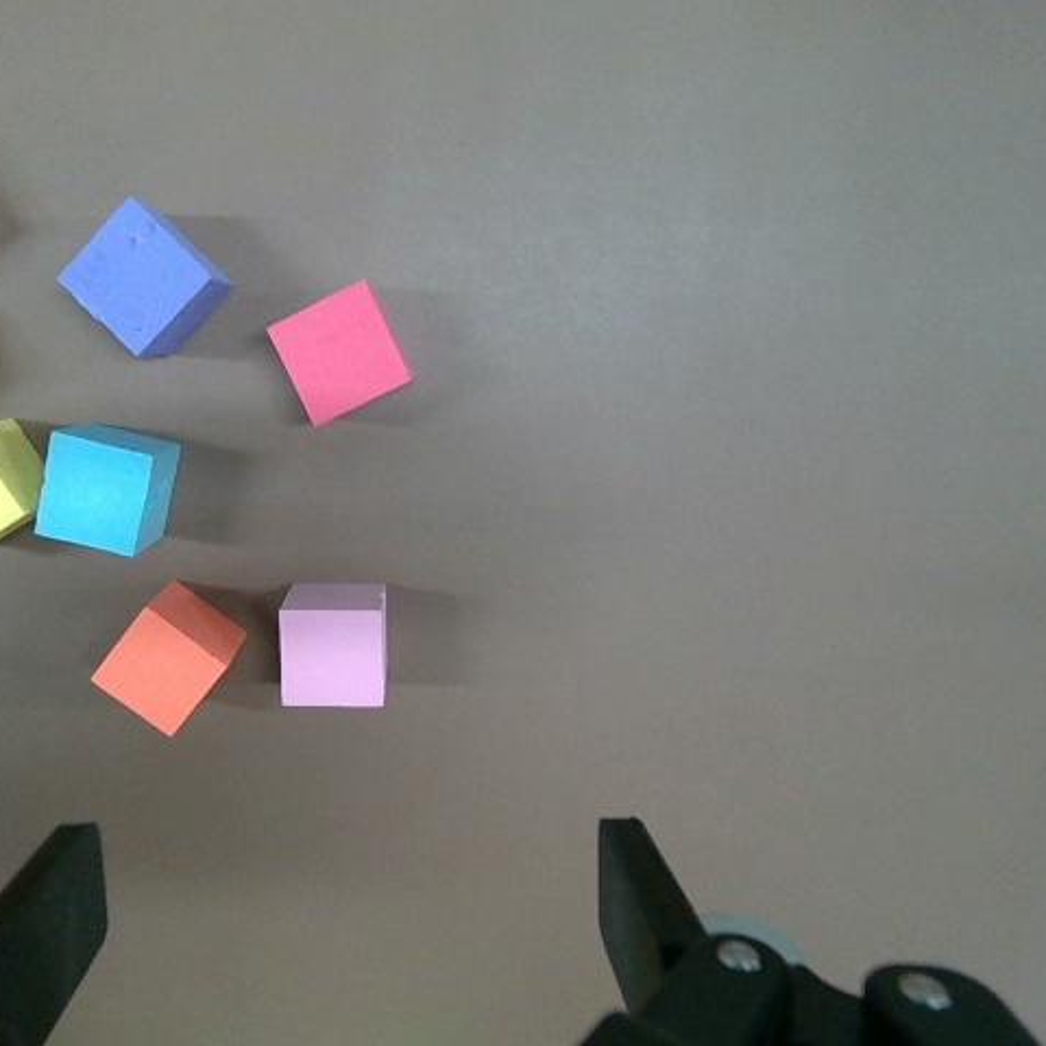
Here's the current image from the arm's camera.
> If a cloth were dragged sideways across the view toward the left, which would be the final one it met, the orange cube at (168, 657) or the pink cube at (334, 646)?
The orange cube.
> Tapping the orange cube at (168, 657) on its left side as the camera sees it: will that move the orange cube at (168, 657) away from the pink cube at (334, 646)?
No.
